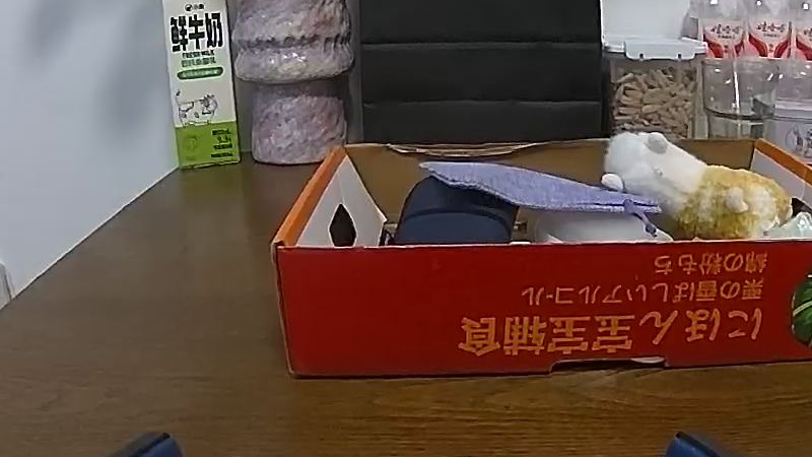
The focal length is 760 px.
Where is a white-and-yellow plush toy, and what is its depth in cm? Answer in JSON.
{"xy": [709, 200], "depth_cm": 45.0}
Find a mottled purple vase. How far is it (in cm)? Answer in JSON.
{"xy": [291, 21], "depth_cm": 76.3}
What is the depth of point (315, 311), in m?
0.366
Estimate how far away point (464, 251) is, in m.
0.349
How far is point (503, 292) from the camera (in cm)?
35.7
